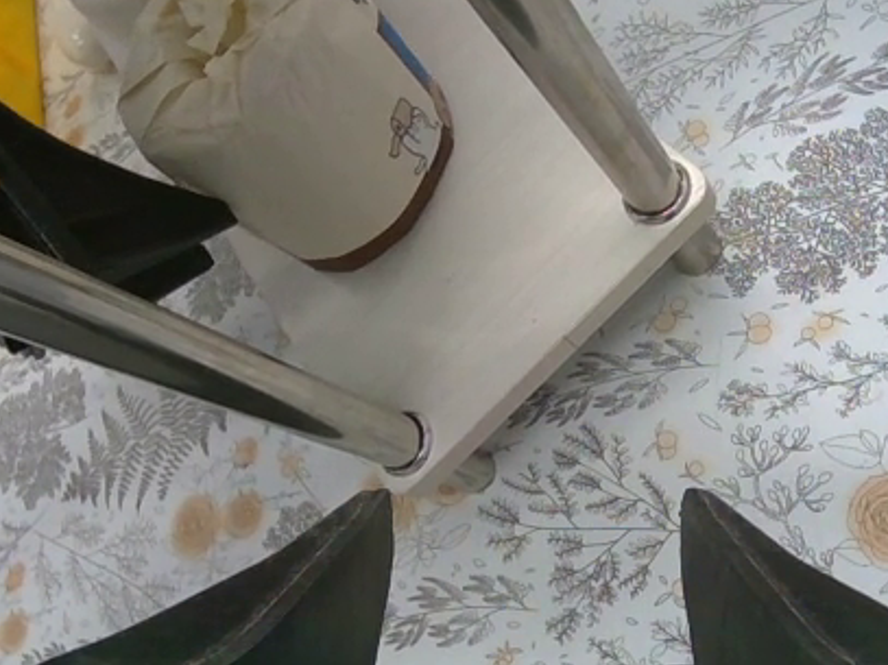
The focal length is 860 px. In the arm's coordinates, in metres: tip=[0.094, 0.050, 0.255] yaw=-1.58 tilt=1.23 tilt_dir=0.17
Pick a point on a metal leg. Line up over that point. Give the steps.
Metal leg: at (699, 258)
Spot straight below the gripper: (807, 607)
Offset right in the image ≈ -0.034 m
Offset up in the image ≈ 0.164 m
Image right, in the arm's axes = (cos(yaw), sin(yaw)) = (cos(-1.58), sin(-1.58)) = (-0.009, -1.000)
Image up, in the arm's axes = (-sin(yaw), cos(yaw)) = (1.000, -0.009)
Move = offset right · image right + offset up · image up = -0.034 · (-0.009, -1.000) + 0.164 · (1.000, -0.009) = (0.164, 0.033) m
New position = tip + move = (0.094, 0.050) + (0.164, 0.033) = (0.258, 0.083) m
Length of the move = √(0.164² + 0.033²) = 0.167 m
Lined up before moving (within 0.02 m)? 0.167 ≥ 0.02, so no
